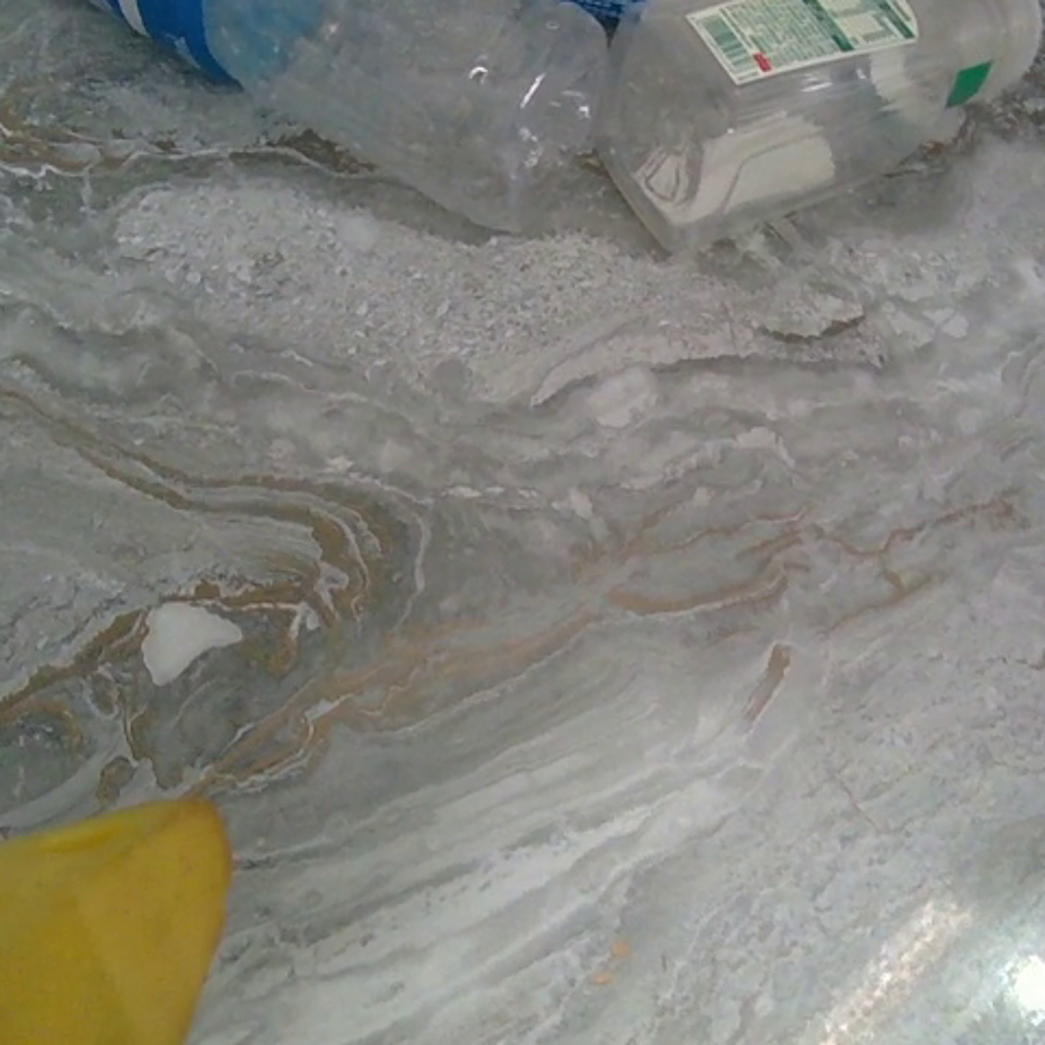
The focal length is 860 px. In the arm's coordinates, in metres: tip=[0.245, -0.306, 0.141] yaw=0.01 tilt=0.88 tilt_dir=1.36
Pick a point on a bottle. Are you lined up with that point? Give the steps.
Bottle: pixel (745, 109)
Going straight down, the gripper lands at: (520, 871)
Gap right in the image ≈ 0.044 m
Gap up in the image ≈ 0.192 m
Image right, in the arm's axes = (cos(yaw), sin(yaw)) = (cos(0.01), sin(0.01)) = (1.000, 0.010)
Image up, in the arm's axes = (-sin(yaw), cos(yaw)) = (-0.010, 1.000)
Move = gap right · image right + gap up · image up = 0.044 · (1.000, 0.010) + 0.192 · (-0.010, 1.000) = (0.042, 0.192) m
Goal = tip + move = (0.245, -0.306) + (0.042, 0.192) = (0.287, -0.114) m
Distance to move = √(0.042² + 0.192²) = 0.197 m
Lined up (within 0.02 m)? 0.197 ≥ 0.02, so no
